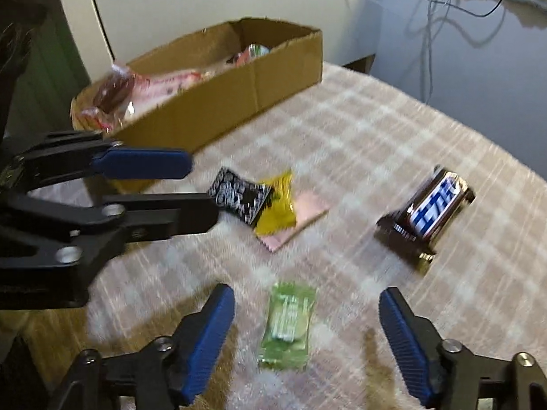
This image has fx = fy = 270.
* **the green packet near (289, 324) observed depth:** 5 inches
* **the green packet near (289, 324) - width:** 1 inch
